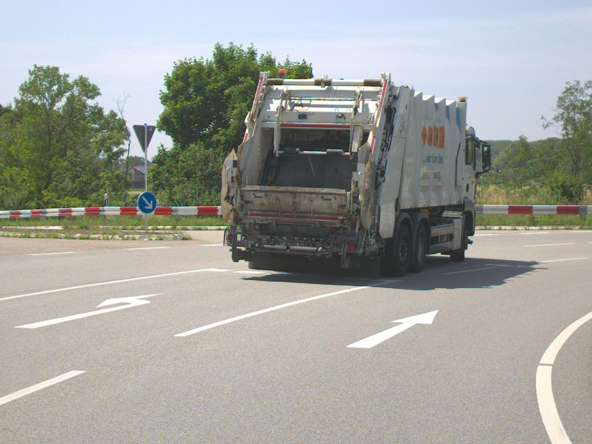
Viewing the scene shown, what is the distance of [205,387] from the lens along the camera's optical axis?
10.6m

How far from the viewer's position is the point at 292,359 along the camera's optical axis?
41.3 feet

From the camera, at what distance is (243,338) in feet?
46.2

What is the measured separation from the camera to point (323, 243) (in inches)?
873

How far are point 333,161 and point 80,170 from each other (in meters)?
49.7

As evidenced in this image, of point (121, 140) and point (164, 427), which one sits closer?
point (164, 427)

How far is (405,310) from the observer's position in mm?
17883

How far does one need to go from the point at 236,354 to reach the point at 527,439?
4557 millimetres

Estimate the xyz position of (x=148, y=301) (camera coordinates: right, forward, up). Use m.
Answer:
(-1.95, 17.75, -1.05)

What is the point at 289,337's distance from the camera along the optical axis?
1420 centimetres

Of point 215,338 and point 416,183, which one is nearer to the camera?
point 215,338

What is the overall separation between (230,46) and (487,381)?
56.9 m

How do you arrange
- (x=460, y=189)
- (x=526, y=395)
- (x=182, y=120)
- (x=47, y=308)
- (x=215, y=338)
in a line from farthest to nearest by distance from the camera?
(x=182, y=120) > (x=460, y=189) > (x=47, y=308) > (x=215, y=338) > (x=526, y=395)

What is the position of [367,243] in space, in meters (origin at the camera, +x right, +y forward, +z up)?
(1.17, 21.99, -0.36)

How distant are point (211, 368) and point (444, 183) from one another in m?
15.0

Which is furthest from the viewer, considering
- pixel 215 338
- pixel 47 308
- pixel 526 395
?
pixel 47 308

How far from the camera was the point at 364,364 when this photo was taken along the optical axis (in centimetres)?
1233

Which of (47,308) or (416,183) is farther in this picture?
(416,183)

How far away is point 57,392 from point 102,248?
65.1 ft

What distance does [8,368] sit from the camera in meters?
11.4

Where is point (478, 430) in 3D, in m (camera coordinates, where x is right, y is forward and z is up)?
(1.22, 8.97, -1.39)

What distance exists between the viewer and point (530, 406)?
10.1m

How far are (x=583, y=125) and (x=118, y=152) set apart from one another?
2306 centimetres
